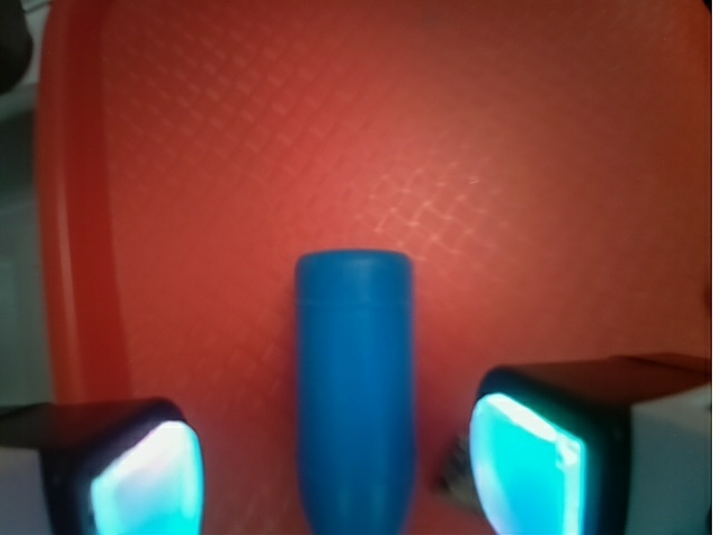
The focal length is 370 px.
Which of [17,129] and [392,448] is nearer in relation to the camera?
[392,448]

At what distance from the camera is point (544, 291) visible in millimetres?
120

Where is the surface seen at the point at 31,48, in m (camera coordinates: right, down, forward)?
(-0.131, -0.096, 0.138)

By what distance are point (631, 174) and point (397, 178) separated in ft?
0.274

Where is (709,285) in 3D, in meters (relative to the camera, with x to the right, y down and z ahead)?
(0.133, 0.005, 0.118)

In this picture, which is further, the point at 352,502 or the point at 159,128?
the point at 159,128

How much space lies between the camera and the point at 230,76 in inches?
5.14

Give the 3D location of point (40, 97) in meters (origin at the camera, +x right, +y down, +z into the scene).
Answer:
(-0.105, -0.062, 0.118)

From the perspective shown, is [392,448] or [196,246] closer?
[392,448]

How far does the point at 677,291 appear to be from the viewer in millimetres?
118

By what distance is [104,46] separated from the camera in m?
0.133

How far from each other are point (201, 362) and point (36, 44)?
15.3 centimetres

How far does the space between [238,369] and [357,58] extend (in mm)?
116

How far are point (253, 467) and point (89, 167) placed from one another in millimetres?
118

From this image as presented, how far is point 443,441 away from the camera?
11.7cm

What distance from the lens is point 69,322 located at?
0.364ft

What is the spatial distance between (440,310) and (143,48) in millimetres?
147

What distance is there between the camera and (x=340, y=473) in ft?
0.290

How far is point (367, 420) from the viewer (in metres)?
0.089

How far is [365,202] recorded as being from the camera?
0.125 m

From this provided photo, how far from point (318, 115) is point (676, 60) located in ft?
0.465
